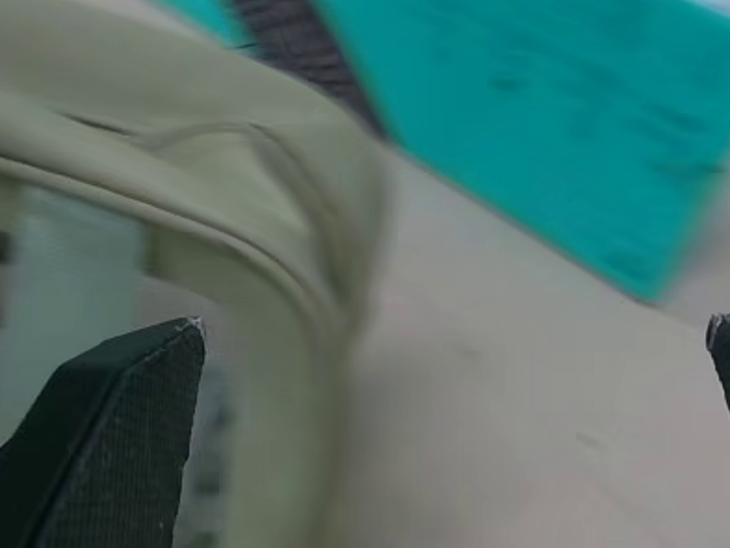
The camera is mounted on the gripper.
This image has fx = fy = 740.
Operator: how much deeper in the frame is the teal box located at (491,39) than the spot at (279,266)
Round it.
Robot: 28 cm
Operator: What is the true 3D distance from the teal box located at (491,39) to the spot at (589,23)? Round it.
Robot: 6 cm
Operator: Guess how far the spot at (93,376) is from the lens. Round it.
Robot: 8 cm
